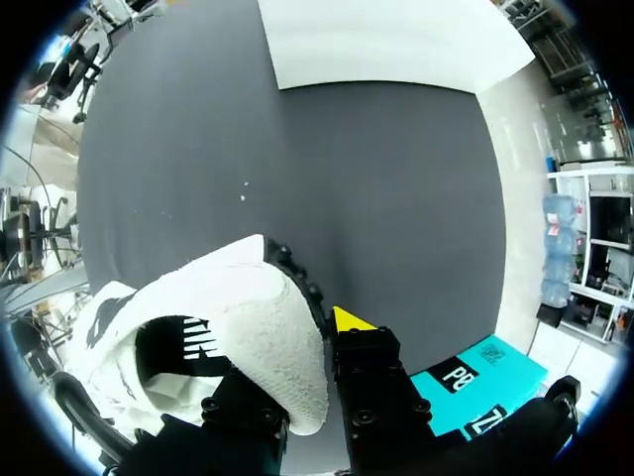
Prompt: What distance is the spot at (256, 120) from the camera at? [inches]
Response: 7.6

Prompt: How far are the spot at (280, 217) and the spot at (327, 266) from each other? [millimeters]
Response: 68

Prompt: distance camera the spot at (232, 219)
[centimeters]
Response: 20.2

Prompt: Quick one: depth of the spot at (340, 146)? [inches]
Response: 8.0

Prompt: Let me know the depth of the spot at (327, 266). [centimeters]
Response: 21.4

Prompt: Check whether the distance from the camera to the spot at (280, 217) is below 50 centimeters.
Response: Yes.

